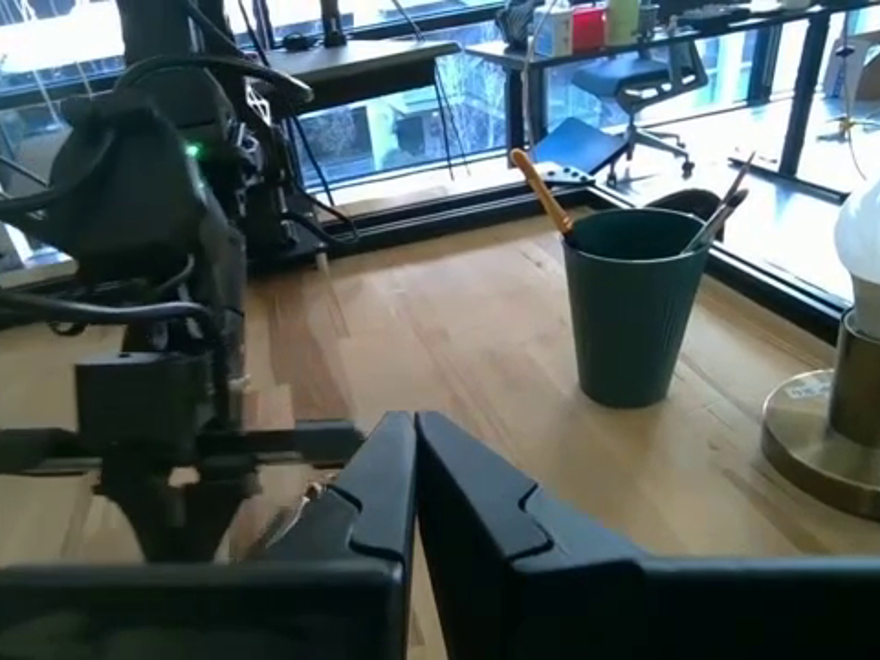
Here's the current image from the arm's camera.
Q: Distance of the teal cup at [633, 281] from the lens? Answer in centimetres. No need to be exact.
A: 32cm
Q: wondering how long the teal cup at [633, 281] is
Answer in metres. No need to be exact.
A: 0.12m
